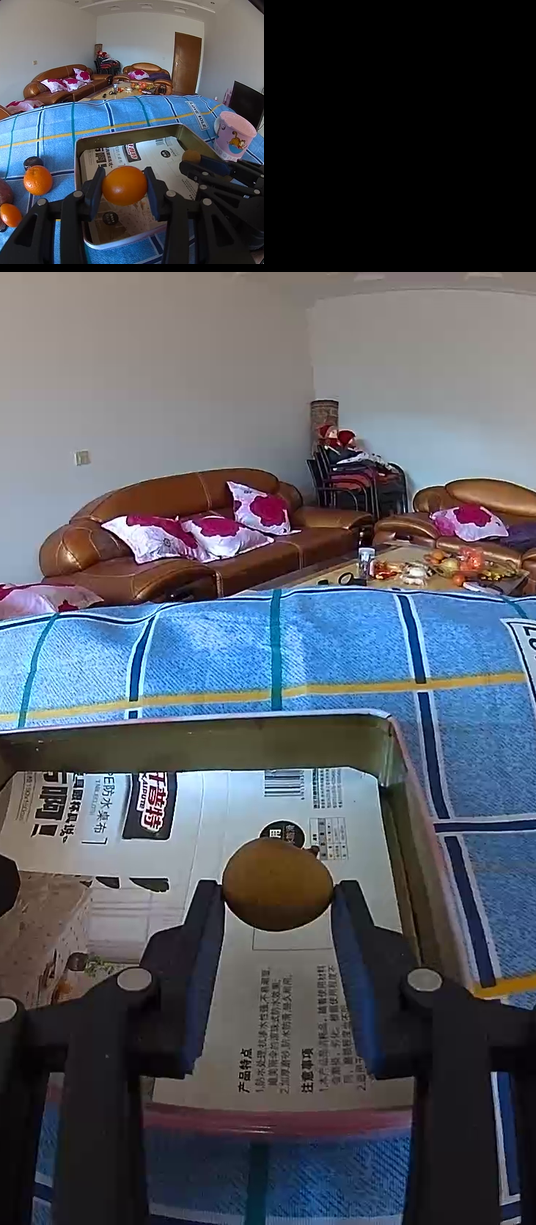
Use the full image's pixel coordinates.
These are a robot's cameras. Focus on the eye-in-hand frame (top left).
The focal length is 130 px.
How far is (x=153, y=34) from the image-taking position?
118.44 inches

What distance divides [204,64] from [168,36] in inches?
55.16

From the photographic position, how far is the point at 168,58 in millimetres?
3353

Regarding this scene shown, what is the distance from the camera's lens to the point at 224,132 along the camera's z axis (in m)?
0.207

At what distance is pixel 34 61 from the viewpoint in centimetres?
157.9

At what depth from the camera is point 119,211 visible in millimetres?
130

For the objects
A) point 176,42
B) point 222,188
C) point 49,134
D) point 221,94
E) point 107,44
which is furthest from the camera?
point 107,44

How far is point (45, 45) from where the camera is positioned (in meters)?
1.682

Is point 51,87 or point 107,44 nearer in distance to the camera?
point 51,87

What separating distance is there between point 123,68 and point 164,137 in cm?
410.6

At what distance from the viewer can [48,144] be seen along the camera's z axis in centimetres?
19.9

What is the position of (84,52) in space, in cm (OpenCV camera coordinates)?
(-137.1, -243.2, 298.7)

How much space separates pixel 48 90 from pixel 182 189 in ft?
7.560

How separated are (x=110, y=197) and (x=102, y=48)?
4.592 metres

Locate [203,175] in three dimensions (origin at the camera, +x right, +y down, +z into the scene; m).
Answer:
(0.073, 0.042, 0.105)

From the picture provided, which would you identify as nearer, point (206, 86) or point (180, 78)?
point (206, 86)

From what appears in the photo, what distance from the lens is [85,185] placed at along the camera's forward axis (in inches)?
3.17
